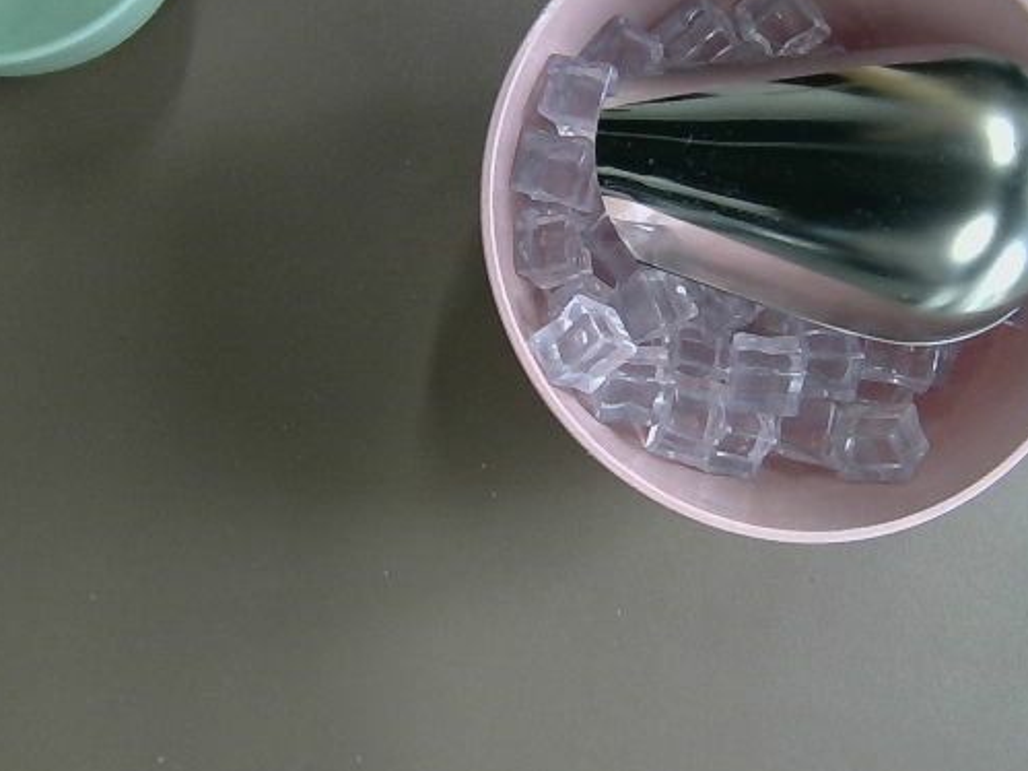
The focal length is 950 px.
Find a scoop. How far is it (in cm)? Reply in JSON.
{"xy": [891, 198], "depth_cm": 27.6}
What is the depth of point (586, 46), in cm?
31.6
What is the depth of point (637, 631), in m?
0.372
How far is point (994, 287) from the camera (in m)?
0.283
